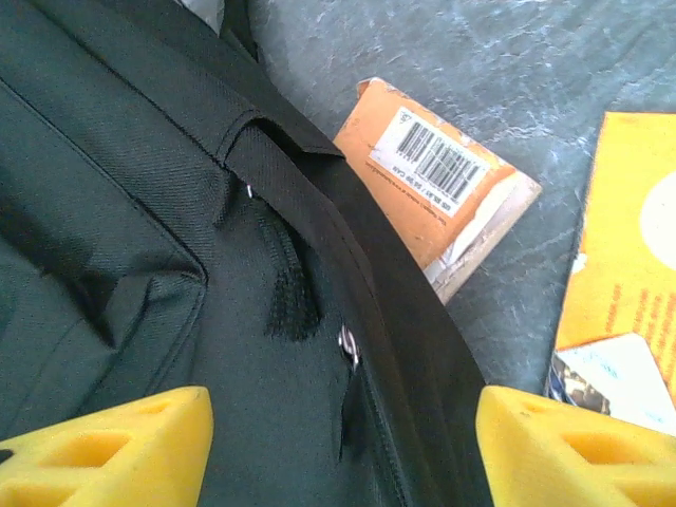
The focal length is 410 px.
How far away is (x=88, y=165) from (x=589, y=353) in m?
0.241

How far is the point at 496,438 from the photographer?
0.083 metres

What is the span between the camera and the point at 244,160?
129 millimetres

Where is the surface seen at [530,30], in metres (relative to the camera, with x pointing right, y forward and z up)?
(0.097, 0.209, 0.113)

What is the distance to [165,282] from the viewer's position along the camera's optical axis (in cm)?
15.0

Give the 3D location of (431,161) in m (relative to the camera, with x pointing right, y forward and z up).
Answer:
(0.046, 0.212, 0.046)

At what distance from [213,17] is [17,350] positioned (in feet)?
0.782

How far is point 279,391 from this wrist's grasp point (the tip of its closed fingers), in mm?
64

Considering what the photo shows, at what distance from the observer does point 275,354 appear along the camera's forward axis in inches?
5.82

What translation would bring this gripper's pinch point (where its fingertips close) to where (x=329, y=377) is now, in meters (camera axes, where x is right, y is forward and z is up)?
(-0.005, 0.050, -0.009)

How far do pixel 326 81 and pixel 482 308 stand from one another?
0.541 feet

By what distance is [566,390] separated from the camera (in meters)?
0.208

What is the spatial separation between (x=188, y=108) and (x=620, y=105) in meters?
0.197

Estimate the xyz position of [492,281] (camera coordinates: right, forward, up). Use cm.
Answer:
(8.3, 22.9, -1.7)

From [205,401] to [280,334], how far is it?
0.055 meters

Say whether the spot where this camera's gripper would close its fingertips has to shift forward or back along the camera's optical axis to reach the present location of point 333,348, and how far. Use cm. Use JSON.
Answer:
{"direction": "forward", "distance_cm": 4.8}

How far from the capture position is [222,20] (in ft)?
0.903

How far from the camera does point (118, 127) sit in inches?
5.93

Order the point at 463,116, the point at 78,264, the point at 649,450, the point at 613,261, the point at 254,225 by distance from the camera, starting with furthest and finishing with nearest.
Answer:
1. the point at 463,116
2. the point at 613,261
3. the point at 78,264
4. the point at 254,225
5. the point at 649,450

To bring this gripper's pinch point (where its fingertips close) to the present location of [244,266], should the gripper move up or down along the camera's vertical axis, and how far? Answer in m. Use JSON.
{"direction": "up", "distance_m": 0.029}

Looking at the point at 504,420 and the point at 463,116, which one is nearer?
the point at 504,420

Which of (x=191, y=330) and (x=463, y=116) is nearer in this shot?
(x=191, y=330)

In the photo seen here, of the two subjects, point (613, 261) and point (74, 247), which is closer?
point (74, 247)

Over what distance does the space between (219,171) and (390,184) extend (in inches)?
4.33

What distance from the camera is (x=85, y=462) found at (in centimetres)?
7.2

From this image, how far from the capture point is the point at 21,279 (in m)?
0.159

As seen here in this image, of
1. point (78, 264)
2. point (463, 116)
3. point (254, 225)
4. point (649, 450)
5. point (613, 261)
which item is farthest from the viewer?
point (463, 116)
